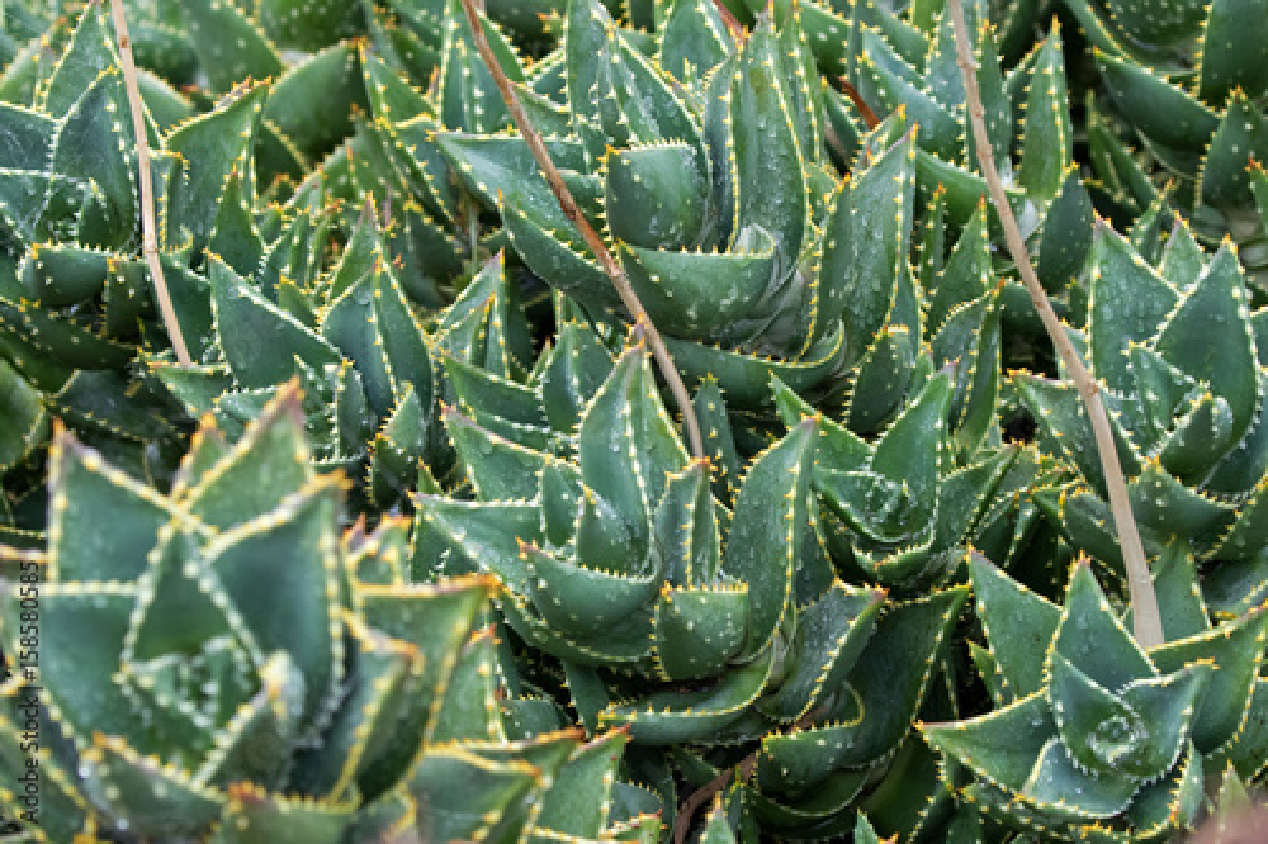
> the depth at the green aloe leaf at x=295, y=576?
Approx. 28.3 in
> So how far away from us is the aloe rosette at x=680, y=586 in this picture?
Approx. 38.6 in
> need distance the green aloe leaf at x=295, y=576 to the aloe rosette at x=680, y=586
Approx. 11.5 in
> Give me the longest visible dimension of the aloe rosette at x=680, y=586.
Approx. 10.4 in
